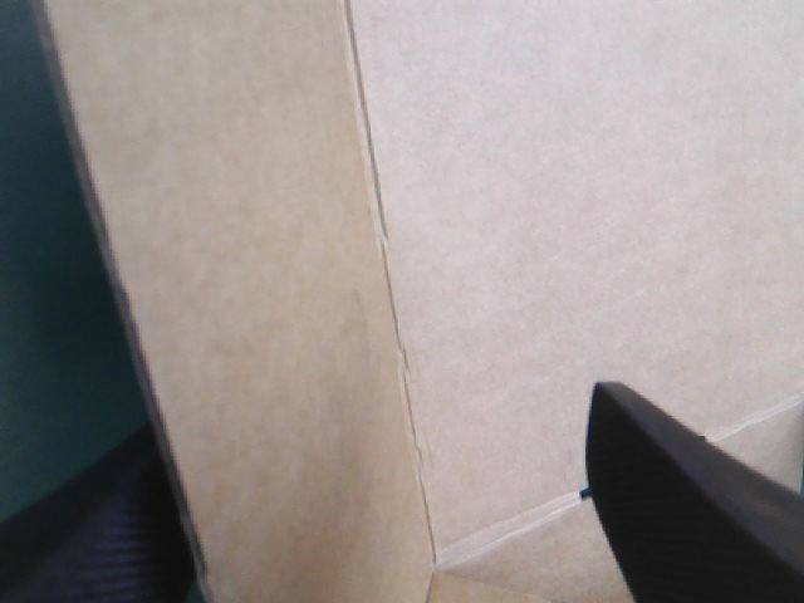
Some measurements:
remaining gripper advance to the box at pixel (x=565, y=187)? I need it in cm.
About 9.0 cm, forward only.
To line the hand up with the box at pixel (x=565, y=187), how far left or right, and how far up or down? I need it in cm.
Move 5.2 cm to the right and 2.7 cm up.
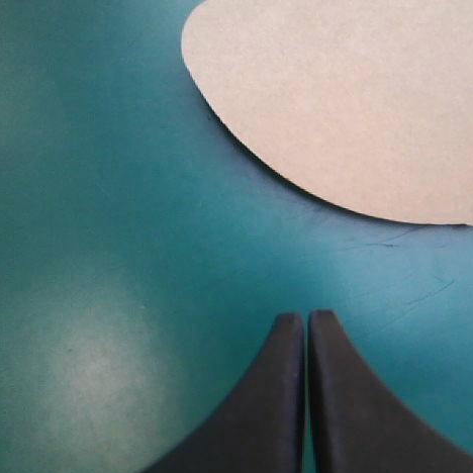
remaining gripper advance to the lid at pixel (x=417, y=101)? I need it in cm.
About 8.8 cm, forward only.
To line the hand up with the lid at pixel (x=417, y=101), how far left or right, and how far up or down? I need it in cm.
Move 4.3 cm to the right and 4.6 cm up.
